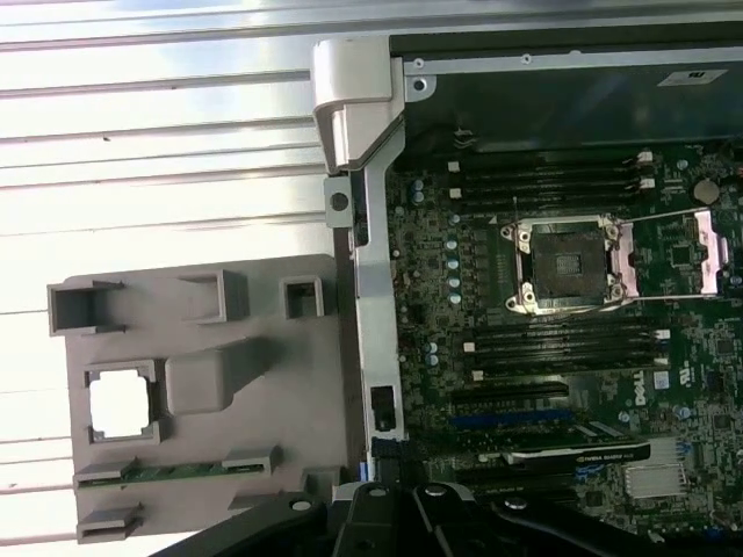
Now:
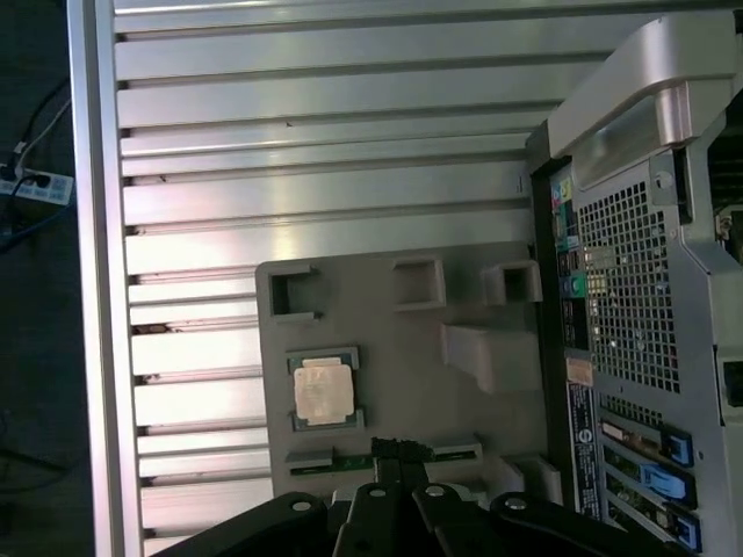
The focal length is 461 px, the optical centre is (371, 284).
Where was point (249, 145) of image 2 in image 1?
[61, 160]
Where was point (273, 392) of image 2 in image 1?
[75, 405]
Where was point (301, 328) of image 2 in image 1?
[104, 341]
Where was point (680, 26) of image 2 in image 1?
[340, 48]
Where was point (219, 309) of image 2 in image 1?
[30, 321]
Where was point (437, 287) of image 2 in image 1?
[220, 301]
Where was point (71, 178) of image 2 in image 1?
hidden
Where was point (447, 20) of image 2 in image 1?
[261, 34]
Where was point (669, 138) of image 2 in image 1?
[340, 160]
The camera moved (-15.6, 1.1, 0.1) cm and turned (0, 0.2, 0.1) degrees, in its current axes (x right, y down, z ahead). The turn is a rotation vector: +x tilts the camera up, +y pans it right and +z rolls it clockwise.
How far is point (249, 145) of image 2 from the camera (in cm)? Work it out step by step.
Match in image 1: (61, 160)
Lens distortion: small
Without the rotation = (61, 160) rotated by (0, -0.2, -0.1) degrees = (58, 160)
Parallax in x = 58 − 249 = -191 px
Pixels from centre = 58 − 371 = -313 px
Depth = (focal length × move right − pixels from centre × move ahead) / parallax = (461 × (-15.6) − (-313) × 0.1) / (-191) = (-7191.6 − (-31.3)) / (-191) = -7160.3 / (-191) = 37.5 cm
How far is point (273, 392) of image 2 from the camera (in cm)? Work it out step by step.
Match in image 1: (75, 405)
Lens distortion: small
Without the rotation = (75, 405) rotated by (0, -0.2, -0.1) degrees = (73, 406)
Parallax in x = 73 − 273 = -200 px
Pixels from centre = 73 − 371 = -298 px
Depth = (focal length × move right − pixels from centre × move ahead) / parallax = (461 × (-15.6) − (-298) × 0.1) / (-200) = (-7191.6 − (-29.8)) / (-200) = -7161.8 / (-200) = 35.8 cm
